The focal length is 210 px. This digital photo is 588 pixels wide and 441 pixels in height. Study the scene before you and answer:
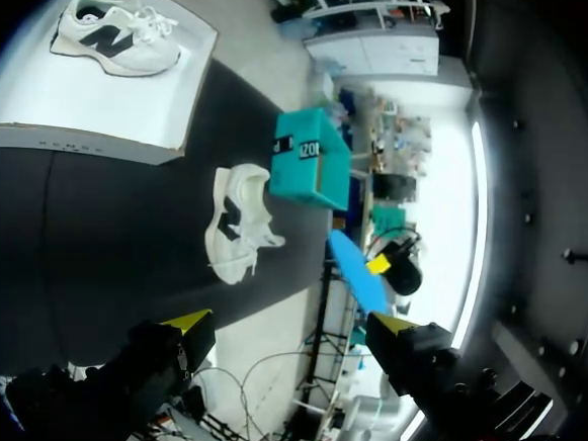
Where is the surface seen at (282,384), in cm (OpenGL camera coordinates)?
(-16.2, -240.9, -246.0)

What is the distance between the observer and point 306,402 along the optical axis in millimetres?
3207

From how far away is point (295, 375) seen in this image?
2.795 metres

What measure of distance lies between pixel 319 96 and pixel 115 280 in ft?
10.210

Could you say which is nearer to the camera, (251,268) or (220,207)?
(220,207)

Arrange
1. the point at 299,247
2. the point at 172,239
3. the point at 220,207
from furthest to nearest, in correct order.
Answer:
1. the point at 299,247
2. the point at 220,207
3. the point at 172,239

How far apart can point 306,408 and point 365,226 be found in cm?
404.4

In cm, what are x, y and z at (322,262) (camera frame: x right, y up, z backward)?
(16.1, -23.7, -118.5)

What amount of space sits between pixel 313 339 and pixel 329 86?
4.090 metres

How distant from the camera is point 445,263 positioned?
2.566 metres

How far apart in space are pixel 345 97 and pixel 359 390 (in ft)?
16.201

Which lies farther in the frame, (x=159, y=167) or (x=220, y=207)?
(x=220, y=207)

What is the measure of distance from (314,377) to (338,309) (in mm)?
1587

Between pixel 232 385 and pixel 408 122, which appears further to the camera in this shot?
pixel 408 122

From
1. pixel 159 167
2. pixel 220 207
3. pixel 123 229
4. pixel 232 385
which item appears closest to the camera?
pixel 123 229

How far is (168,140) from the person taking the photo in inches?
12.64

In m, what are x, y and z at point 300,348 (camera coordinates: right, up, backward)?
(0.096, -1.942, -2.835)

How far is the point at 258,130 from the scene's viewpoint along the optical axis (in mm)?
598

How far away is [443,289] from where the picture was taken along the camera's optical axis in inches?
99.42

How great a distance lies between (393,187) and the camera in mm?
2640

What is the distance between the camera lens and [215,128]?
0.455 m

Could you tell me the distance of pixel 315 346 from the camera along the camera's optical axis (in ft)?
10.586

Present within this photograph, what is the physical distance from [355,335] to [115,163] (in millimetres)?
3180
